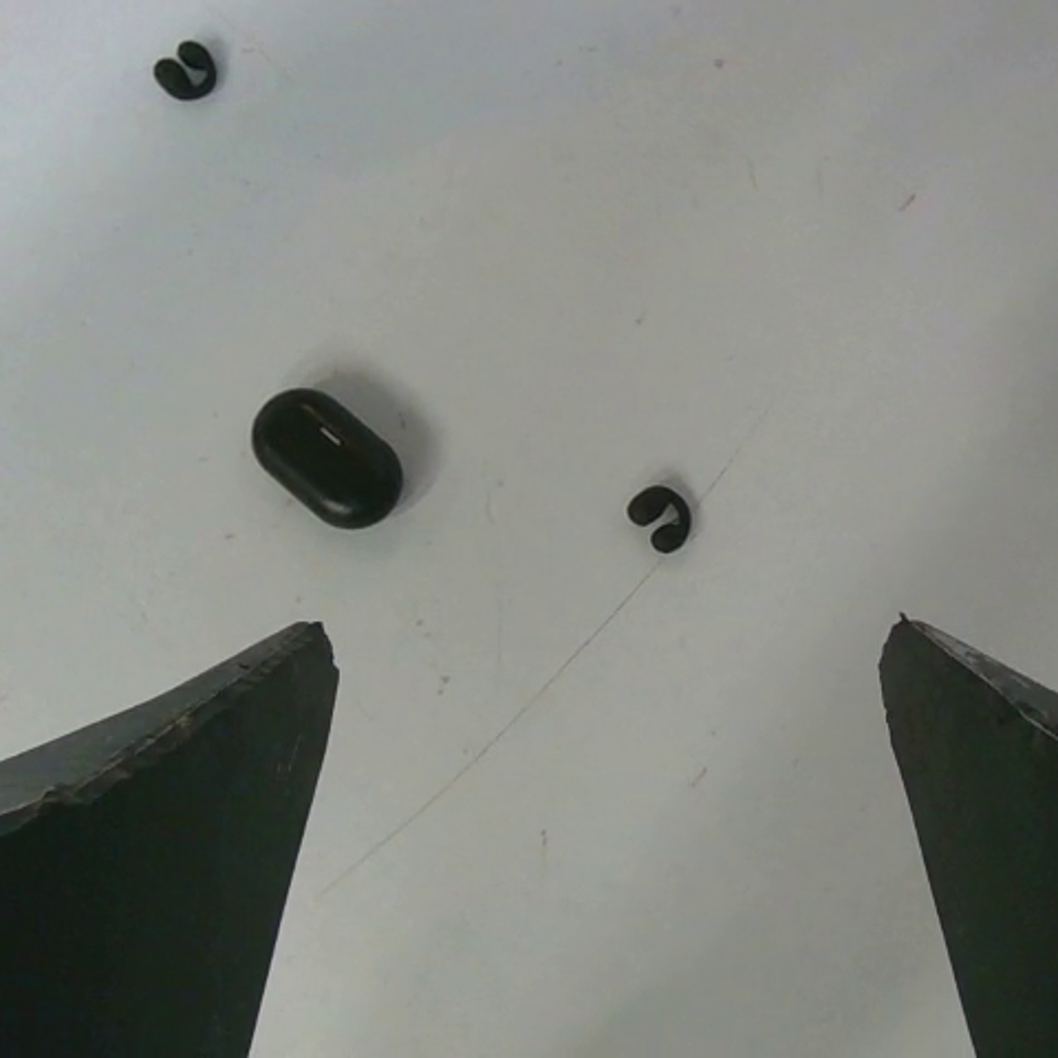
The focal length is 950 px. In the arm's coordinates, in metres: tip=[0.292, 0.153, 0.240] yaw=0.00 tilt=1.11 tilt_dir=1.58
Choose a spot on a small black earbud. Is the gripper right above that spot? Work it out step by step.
Small black earbud: at (657, 501)
Spot straight below the gripper: (619, 707)
Offset right in the image ≈ 0.016 m
Offset up in the image ≈ 0.080 m
Image right, in the arm's axes = (cos(yaw), sin(yaw)) = (cos(0.00), sin(0.00)) = (1.000, 0.000)
Image up, in the arm's axes = (-sin(yaw), cos(yaw)) = (0.000, 1.000)
Move = offset right × image right + offset up × image up = 0.016 × (1.000, 0.000) + 0.080 × (0.000, 1.000) = (0.016, 0.080) m
New position = tip + move = (0.292, 0.153) + (0.016, 0.080) = (0.308, 0.233) m
Length of the move = √(0.016² + 0.080²) = 0.082 m
Lined up (within 0.02 m)? 0.082 ≥ 0.02, so no
